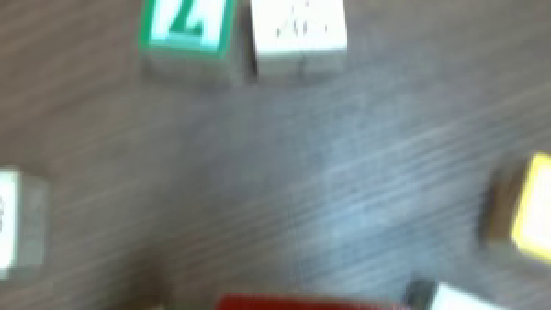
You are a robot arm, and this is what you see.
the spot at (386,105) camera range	22 centimetres
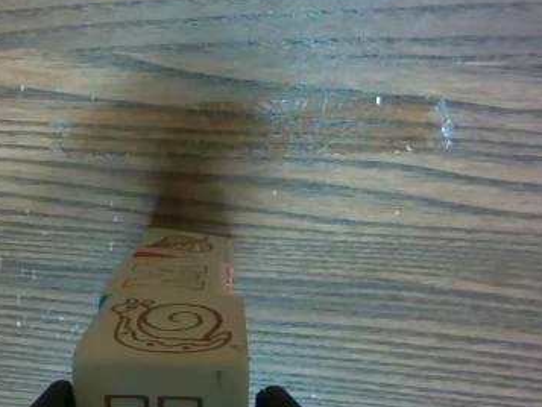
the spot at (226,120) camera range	16 centimetres
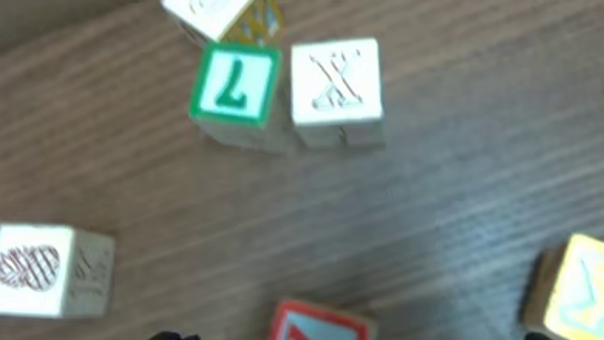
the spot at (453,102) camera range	19 centimetres
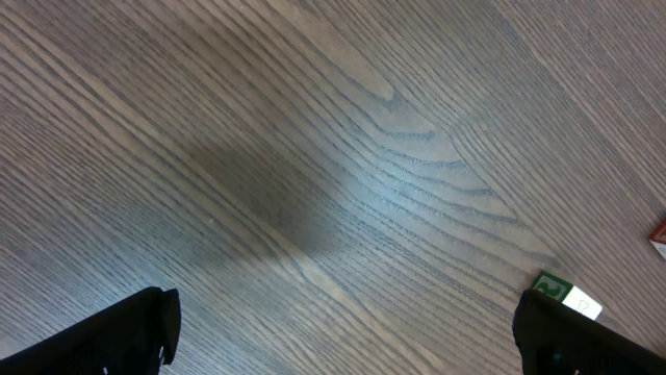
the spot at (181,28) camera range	21 centimetres
